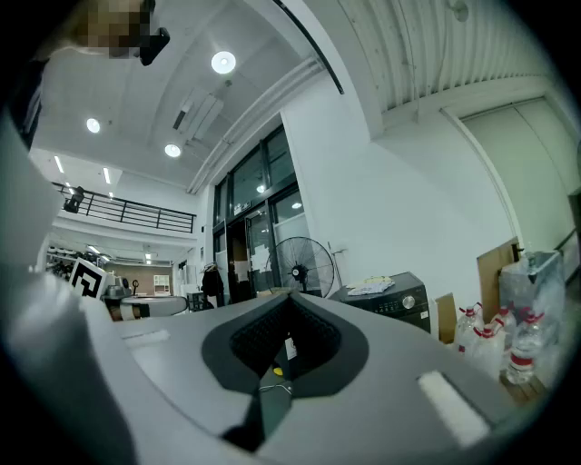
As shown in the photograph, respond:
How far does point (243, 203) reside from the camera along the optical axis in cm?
350.4

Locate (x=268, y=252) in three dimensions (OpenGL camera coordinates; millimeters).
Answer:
(-442, -491, -2604)

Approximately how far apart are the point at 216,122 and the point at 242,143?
3.870ft

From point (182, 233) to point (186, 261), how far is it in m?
1.748

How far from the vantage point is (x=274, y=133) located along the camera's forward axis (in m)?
3.199

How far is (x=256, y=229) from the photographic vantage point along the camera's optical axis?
9.708ft

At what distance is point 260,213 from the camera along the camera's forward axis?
9.597 feet

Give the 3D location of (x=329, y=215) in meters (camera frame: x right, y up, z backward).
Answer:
(0.470, 0.146, -1.669)

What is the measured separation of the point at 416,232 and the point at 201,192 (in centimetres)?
657.4

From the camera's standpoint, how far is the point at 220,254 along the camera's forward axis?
382.4cm

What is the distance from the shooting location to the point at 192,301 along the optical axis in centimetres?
332.2

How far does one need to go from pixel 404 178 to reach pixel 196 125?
4.937 m

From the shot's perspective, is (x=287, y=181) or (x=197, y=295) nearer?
(x=287, y=181)

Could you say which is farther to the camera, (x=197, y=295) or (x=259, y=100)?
(x=197, y=295)

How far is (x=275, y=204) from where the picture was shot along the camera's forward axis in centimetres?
282.6

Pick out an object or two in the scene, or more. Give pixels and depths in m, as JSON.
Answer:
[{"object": "machine", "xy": [399, 304], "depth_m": 0.540}]

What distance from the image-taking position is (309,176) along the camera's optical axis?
6.363ft

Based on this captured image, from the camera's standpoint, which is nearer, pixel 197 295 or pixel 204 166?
pixel 197 295
